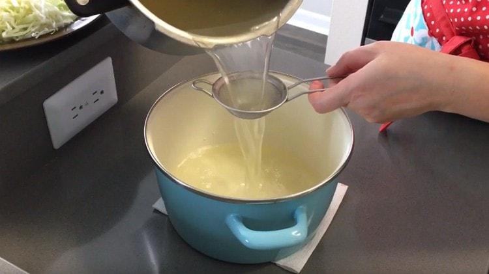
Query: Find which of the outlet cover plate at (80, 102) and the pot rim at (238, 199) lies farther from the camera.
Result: the outlet cover plate
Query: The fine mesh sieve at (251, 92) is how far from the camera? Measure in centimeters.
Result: 94.1 centimeters
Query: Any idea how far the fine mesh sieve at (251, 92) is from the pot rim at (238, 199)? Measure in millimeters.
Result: 199 millimeters
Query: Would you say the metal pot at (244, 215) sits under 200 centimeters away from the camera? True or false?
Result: true
